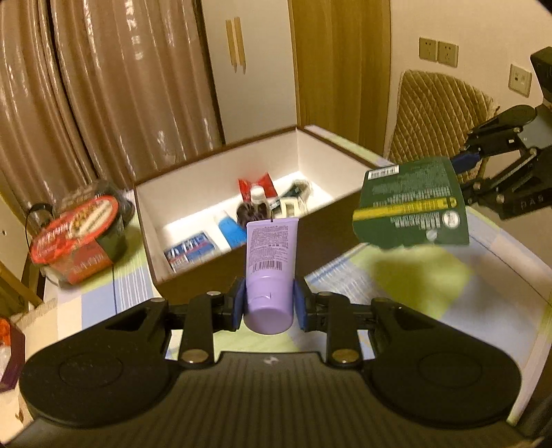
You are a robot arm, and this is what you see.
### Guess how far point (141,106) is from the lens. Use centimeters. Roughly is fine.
The distance from the camera to point (141,106) is 119 cm.

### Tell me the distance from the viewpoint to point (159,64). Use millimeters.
Point (159,64) lies at roughly 1091 mm from the camera.

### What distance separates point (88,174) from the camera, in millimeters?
Point (88,174) lies at roughly 1160 mm from the camera.

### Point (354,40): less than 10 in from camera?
no

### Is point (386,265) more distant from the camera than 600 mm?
no

